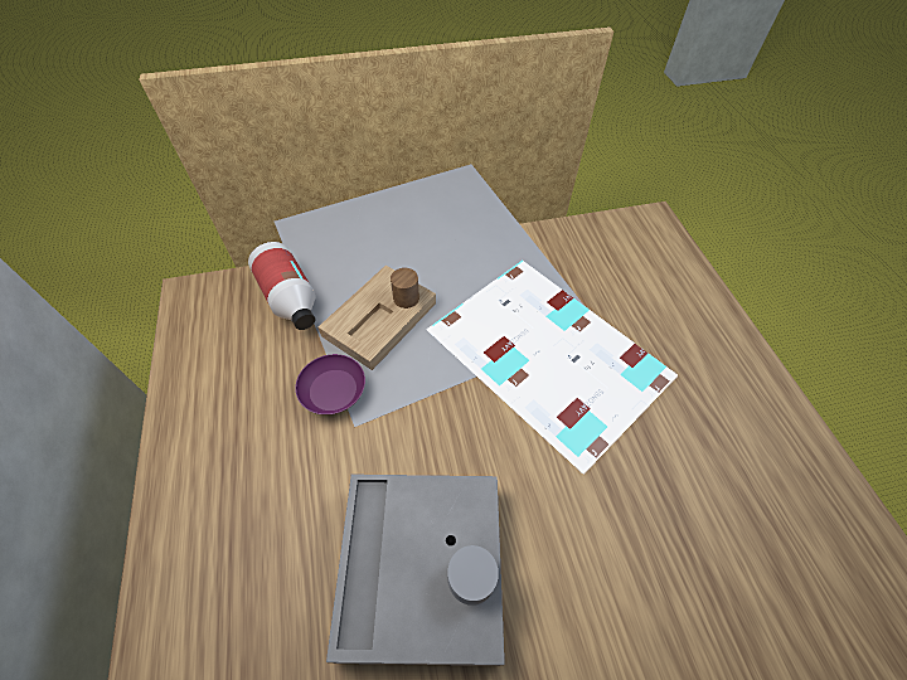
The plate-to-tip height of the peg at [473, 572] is 3.4 centimetres.
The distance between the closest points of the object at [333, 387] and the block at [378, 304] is 1.0 centimetres.
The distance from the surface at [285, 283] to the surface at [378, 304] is 13.3 centimetres.
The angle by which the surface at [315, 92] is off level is 90 degrees.
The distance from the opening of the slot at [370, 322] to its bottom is 1.2 centimetres.
